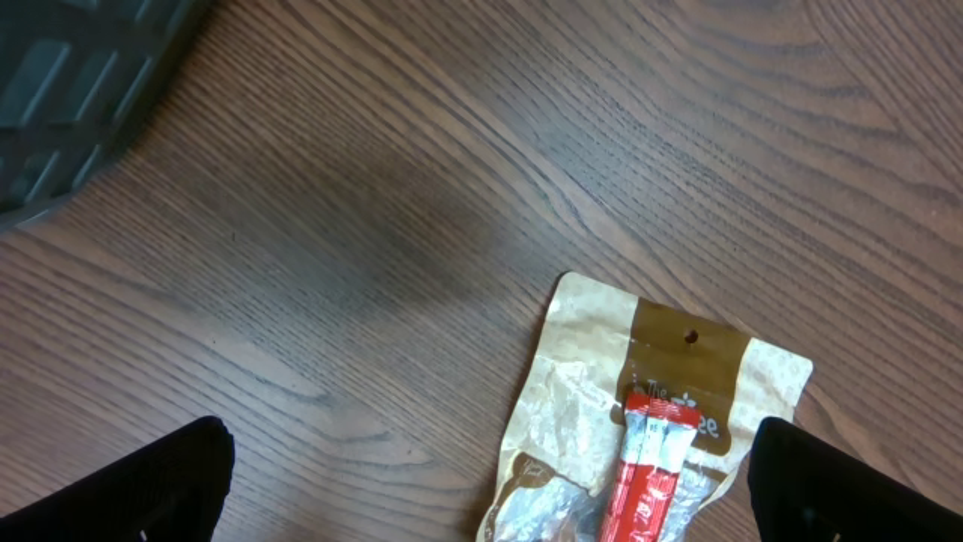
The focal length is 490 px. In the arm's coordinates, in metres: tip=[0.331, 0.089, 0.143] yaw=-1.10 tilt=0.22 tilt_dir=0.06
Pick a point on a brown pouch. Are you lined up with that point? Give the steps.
Brown pouch: pixel (623, 345)
Spot straight below the gripper: (453, 265)
Gap right in the image ~ 0.086 m
Gap up in the image ~ -0.040 m
Image right, in the arm's axes = (cos(yaw), sin(yaw)) = (cos(-1.10), sin(-1.10)) = (0.454, -0.891)
Image up, in the arm's axes = (-sin(yaw), cos(yaw)) = (0.891, 0.454)
Move = gap right * image right + gap up * image up = 0.086 * (0.454, -0.891) + (-0.040) * (0.891, 0.454) = (0.003, -0.095) m
Goal = tip + move = (0.331, 0.089) + (0.003, -0.095) = (0.334, -0.006) m
Length of the move = sqrt(0.003**2 + (-0.095)**2) = 0.095 m
Lined up (within 0.02 m)? 0.095 >= 0.02, so no
